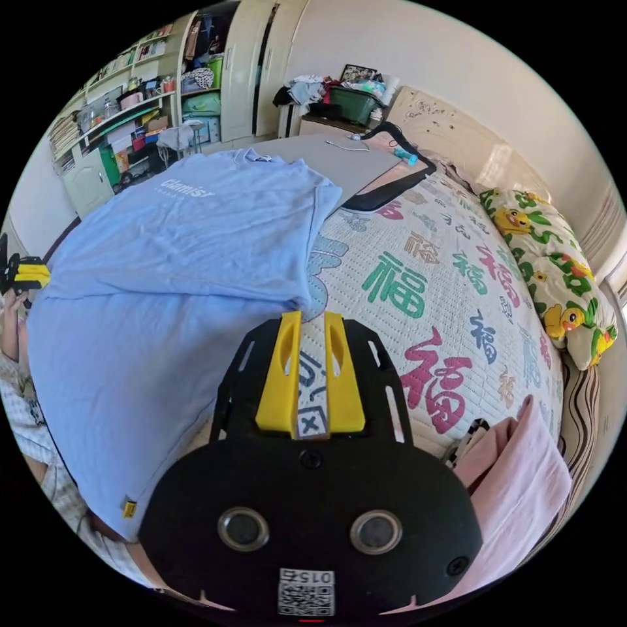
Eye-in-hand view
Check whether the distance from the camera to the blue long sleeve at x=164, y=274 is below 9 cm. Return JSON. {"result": false}
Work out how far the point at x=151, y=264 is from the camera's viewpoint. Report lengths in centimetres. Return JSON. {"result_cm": 16.7}
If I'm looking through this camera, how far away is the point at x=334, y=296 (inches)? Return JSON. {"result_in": 8.1}
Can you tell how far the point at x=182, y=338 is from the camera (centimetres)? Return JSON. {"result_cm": 14.4}
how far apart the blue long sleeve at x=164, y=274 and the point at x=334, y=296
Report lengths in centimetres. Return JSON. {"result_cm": 19.4}
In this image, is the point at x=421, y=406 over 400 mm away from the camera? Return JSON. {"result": false}
